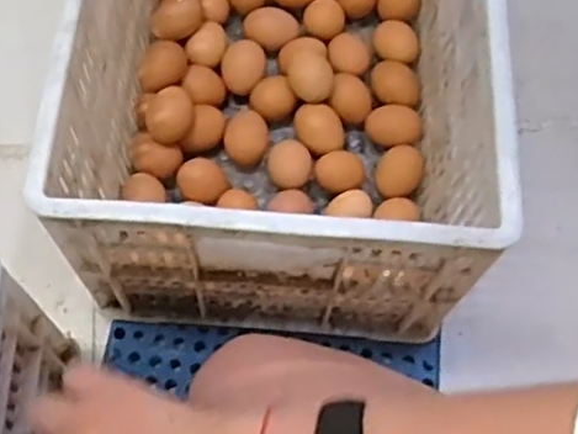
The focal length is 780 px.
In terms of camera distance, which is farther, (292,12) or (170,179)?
(292,12)

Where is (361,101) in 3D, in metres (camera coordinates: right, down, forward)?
(0.069, -0.110, 0.737)

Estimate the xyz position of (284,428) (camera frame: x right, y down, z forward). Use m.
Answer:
(-0.003, 0.099, 0.385)

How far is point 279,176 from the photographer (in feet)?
2.332

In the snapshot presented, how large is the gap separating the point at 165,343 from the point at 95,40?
10.97 inches

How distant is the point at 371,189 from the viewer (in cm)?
73.6

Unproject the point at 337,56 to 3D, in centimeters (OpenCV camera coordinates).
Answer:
(4.7, -15.7, 75.0)

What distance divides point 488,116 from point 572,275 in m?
0.301

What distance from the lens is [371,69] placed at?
760 millimetres

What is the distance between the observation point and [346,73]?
0.736 m

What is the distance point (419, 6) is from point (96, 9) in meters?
0.344

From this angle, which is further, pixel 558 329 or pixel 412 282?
pixel 558 329

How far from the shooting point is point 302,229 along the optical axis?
0.484 metres

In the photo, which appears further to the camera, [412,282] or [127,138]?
[127,138]

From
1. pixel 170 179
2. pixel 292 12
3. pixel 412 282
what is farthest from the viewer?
pixel 292 12

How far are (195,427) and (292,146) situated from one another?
0.361 metres

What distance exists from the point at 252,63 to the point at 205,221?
0.998 ft

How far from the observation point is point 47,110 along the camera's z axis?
0.493m

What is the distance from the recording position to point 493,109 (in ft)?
1.682

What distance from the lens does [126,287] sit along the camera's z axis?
0.648 meters

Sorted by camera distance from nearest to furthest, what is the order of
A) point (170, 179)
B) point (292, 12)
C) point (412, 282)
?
1. point (412, 282)
2. point (170, 179)
3. point (292, 12)

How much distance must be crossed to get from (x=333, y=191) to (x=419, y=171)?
80 millimetres

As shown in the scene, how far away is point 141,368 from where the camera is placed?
0.700 meters
